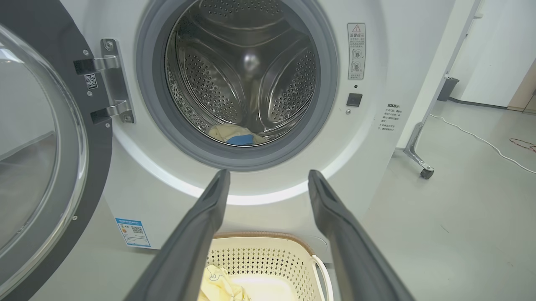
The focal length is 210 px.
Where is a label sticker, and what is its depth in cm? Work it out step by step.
Location: (356, 27)
Edge pixels: (356, 23), (356, 79)
Size in the image = 79 - 23 = 56 px
True size ≈ 8.2 cm
Depth = focal length * true size / size in the image = 210 * 8.2 / 56 = 30.7 cm
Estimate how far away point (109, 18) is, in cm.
29.4
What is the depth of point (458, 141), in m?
1.544
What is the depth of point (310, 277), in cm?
44.5
